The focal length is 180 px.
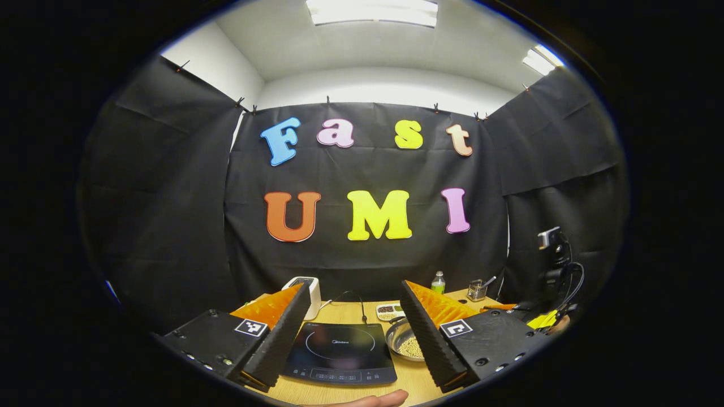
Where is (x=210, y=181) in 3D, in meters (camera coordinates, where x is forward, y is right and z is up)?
(0.736, -0.831, 0.155)

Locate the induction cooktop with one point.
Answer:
[339, 350]

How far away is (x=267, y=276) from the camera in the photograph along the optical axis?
32.96 inches

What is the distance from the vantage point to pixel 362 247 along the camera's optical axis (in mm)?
929

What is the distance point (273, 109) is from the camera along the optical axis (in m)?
1.05

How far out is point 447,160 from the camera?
3.269 ft

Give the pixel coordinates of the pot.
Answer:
(399, 338)

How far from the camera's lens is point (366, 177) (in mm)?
999

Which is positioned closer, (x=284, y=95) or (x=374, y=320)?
(x=374, y=320)

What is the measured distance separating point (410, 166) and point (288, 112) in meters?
0.95

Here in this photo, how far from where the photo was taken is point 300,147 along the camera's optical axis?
101.2cm

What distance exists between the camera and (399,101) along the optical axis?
1.19 meters

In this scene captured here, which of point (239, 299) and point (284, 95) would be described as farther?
point (284, 95)

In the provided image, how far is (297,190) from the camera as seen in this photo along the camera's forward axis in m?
0.96

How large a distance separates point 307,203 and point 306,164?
0.856ft

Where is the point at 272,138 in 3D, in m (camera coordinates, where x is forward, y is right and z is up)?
(1.004, -0.568, 0.500)

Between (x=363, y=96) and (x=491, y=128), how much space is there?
1.08 meters

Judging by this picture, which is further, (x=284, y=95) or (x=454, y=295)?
(x=284, y=95)

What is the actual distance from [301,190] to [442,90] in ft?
5.30
